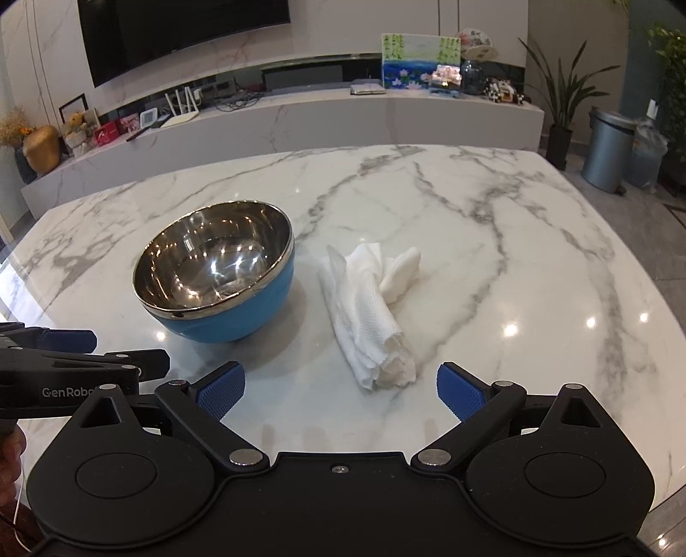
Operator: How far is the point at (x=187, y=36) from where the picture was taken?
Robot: About 108.6 cm from the camera.
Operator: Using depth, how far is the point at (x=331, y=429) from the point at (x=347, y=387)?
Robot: I get 3.3 cm.
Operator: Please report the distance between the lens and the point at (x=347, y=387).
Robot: Somewhere near 21.6 cm.
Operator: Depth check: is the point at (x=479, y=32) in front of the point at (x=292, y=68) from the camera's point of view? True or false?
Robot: true
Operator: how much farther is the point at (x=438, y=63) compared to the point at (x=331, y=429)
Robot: 104.9 cm.
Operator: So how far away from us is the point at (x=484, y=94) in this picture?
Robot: I'd say 125.5 cm.
